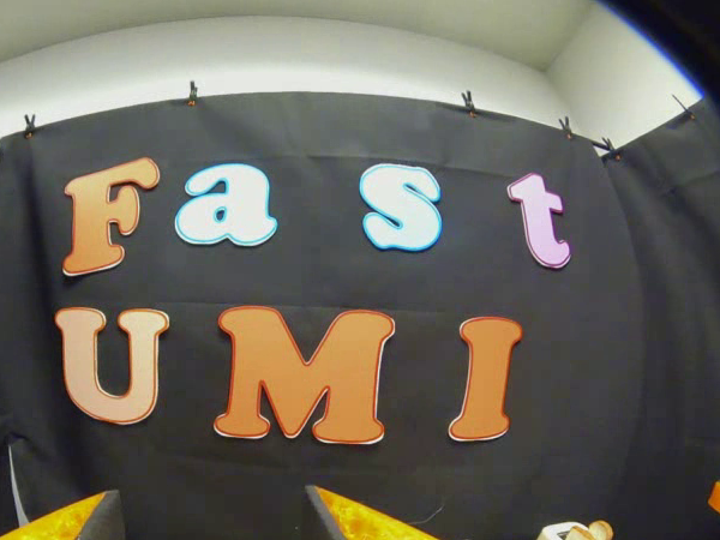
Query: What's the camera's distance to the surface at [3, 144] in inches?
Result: 31.7
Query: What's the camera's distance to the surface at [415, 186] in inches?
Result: 36.4
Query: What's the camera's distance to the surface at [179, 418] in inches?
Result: 27.7
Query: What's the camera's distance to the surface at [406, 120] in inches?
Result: 38.9
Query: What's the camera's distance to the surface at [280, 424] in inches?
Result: 28.6
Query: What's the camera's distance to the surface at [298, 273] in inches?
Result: 32.4
